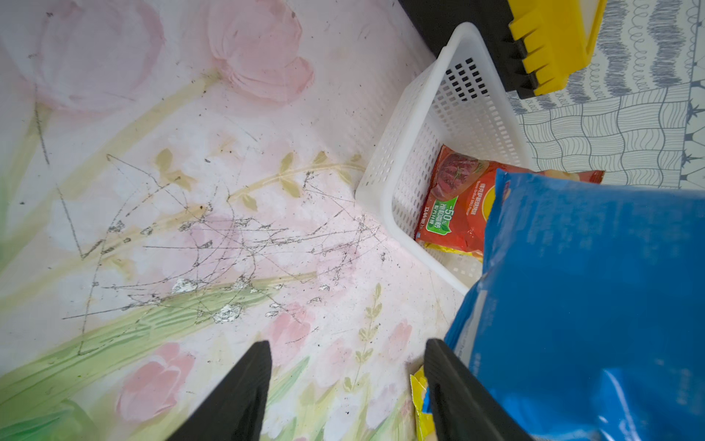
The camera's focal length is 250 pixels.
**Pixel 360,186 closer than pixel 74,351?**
No.

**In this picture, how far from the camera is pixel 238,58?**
The camera is 0.248 meters from pixel 238,58.

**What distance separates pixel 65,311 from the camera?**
Depth: 0.194 meters.

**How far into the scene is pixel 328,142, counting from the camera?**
0.317 meters or so.

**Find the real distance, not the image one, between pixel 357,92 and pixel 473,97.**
The distance is about 0.172 meters.

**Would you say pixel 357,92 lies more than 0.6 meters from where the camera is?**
No.

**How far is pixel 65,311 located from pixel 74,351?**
Around 0.033 meters.

